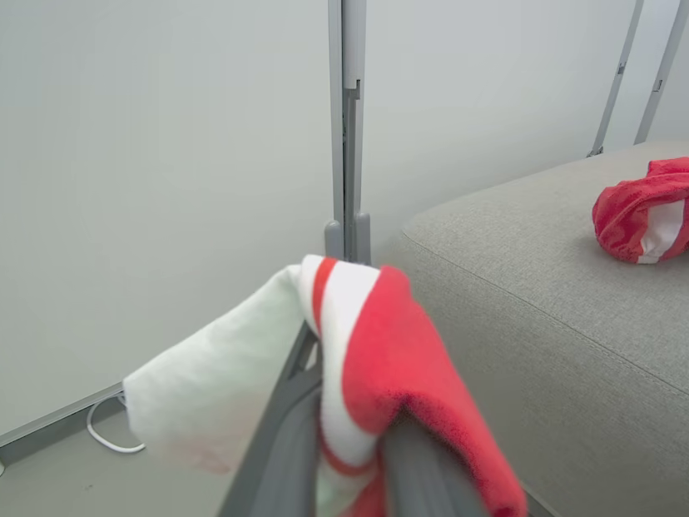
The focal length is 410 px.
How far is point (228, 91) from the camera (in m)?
0.597
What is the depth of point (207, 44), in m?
0.552
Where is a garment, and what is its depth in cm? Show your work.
Pixel: (666, 213)
Edge pixels: (678, 158), (682, 251)
Apparent span = sqrt((682 - 678)**2 + (251 - 158)**2) = 93 px
Actual span ~ 9.4 cm
Distance from the camera = focal length * actual span / apparent span = 410 * 9.4 / 93 = 41.4 cm
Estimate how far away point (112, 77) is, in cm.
50.0
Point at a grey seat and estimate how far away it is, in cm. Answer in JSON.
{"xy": [684, 446], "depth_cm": 32.6}
